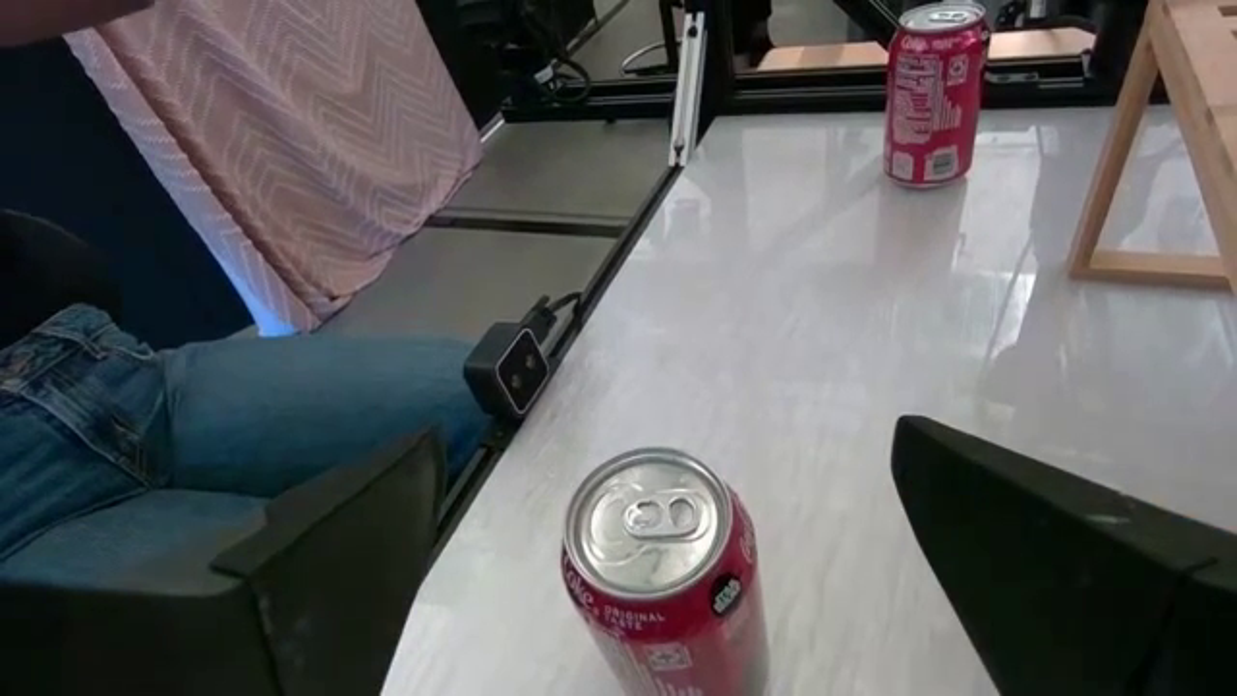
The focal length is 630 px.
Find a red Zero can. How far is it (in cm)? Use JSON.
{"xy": [660, 540], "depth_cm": 19.3}
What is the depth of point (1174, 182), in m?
0.444
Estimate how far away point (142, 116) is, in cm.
161.7
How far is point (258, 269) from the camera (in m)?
1.925
